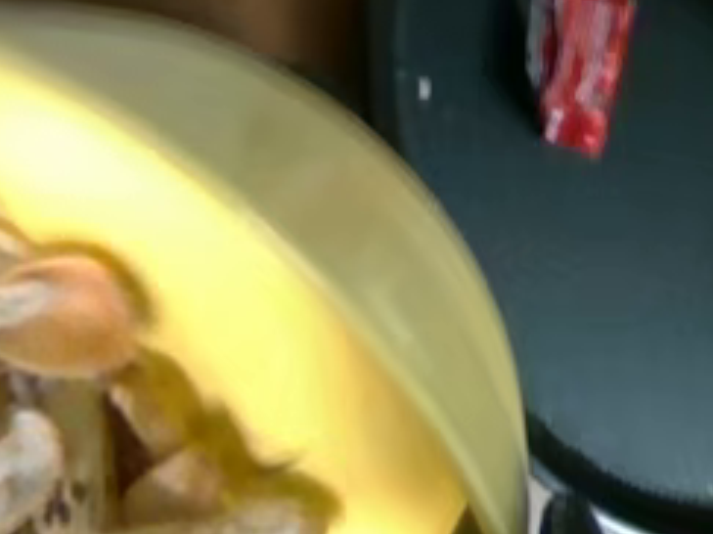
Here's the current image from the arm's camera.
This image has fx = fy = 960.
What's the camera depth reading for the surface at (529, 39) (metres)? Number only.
0.299
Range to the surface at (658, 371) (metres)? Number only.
0.330
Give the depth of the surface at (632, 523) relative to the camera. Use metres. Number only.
0.320
